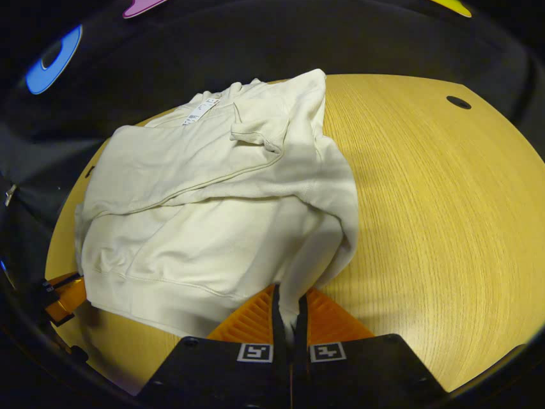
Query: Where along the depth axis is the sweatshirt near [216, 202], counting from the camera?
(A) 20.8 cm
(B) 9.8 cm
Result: A
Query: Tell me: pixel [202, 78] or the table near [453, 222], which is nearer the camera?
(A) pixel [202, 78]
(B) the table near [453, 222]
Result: B
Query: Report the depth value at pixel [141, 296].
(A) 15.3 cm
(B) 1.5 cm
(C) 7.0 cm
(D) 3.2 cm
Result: A
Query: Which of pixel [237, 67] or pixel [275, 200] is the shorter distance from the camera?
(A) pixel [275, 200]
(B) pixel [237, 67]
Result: A
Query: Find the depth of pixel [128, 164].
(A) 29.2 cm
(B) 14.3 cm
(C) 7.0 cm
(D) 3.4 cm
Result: A
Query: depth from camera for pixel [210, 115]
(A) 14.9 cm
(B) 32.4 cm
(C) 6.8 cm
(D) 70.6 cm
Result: B
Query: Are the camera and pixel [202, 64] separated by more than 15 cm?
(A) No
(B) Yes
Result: B
